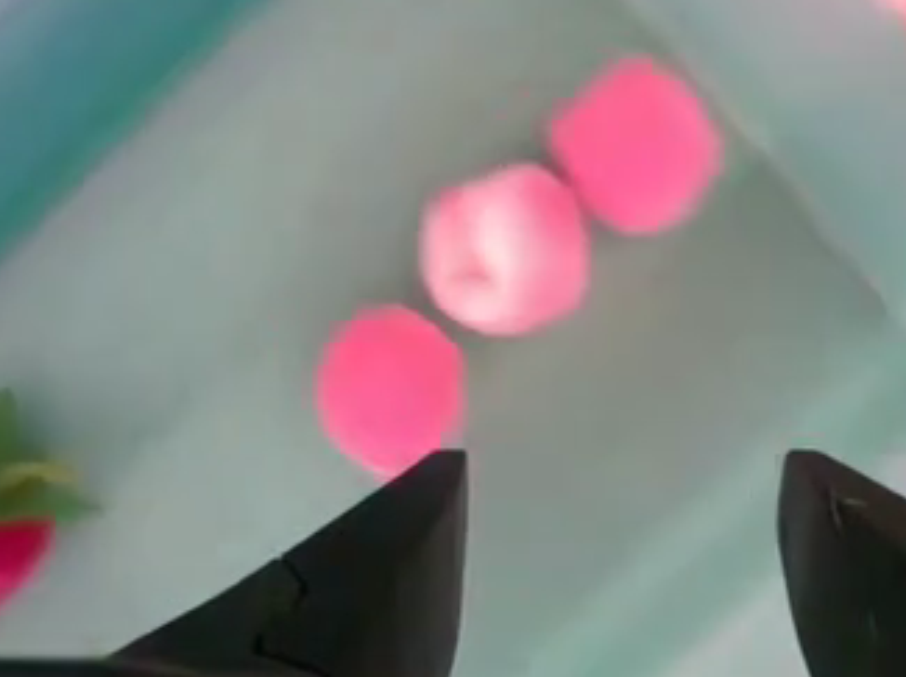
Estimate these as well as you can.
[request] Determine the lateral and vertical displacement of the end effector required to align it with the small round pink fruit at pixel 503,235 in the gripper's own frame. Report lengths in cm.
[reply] Jog 1.7 cm to the left and 1.8 cm up.
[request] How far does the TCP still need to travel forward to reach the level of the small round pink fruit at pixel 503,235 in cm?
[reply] 6.4 cm in the pointing direction.
